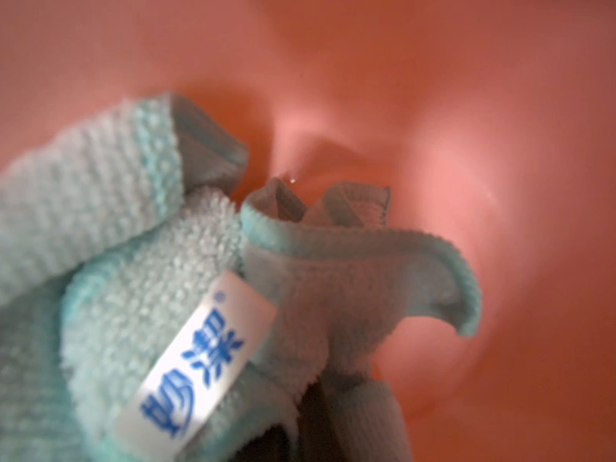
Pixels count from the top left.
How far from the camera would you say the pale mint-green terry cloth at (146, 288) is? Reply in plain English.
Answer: It's roughly 5.6 cm from the lens.
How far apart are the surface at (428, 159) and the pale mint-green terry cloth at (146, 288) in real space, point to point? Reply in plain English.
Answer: The distance is about 10.8 cm.
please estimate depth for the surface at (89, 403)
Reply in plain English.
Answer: 5.2 cm, roughly.
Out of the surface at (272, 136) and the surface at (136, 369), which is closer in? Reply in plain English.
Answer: The surface at (136, 369) is in front.
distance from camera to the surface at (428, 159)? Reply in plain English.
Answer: The camera is 11.0 cm from the surface at (428, 159).
